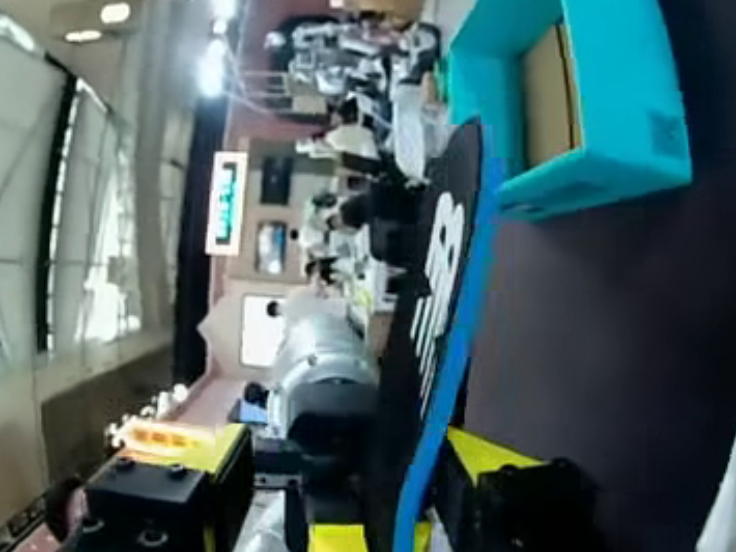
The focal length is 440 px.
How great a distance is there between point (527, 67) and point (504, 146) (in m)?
0.149

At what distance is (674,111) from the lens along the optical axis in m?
0.322

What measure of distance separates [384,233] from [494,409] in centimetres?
105.5

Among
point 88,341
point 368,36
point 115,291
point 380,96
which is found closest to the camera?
point 368,36

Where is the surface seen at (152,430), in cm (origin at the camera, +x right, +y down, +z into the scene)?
(-258.8, 189.1, 459.8)

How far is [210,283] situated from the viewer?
7.071 m

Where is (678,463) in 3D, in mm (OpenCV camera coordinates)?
(301, 180, 313)

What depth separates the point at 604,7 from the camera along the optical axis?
1.025 ft

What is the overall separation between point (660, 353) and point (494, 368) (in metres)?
0.444

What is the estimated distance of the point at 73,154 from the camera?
500.9 centimetres

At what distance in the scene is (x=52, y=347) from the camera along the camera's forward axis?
4.777m

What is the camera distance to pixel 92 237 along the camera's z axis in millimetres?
5575

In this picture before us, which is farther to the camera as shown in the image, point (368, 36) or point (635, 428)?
point (368, 36)

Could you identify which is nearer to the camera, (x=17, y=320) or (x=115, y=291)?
(x=17, y=320)

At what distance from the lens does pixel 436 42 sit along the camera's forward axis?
3747 millimetres

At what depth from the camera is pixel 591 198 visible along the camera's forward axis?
461 millimetres

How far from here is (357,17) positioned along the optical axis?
14.173 ft

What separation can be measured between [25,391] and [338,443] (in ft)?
19.532

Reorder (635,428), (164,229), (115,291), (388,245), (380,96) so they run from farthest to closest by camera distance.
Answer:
(164,229) > (115,291) > (380,96) > (388,245) > (635,428)

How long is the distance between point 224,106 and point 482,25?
21.211ft

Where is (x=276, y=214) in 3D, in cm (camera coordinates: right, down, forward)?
(-141.5, -95.3, 665.3)

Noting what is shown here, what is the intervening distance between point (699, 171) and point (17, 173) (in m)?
6.121
